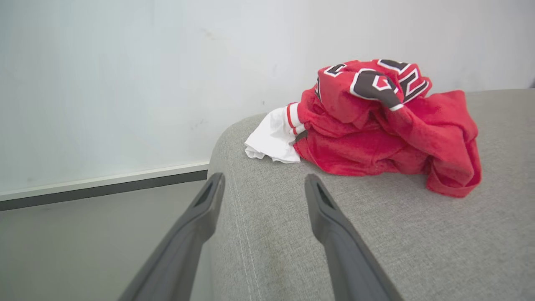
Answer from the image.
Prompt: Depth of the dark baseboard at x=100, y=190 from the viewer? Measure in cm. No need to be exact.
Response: It's about 61 centimetres away.

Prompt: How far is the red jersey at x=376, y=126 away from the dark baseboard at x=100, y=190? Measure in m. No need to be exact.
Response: Roughly 0.75 metres.

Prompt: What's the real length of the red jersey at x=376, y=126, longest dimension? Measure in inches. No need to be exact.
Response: Around 6 inches, longest side.

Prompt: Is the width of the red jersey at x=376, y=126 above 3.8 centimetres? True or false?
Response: True.

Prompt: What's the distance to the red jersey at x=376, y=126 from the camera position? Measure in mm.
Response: 175 millimetres, roughly.

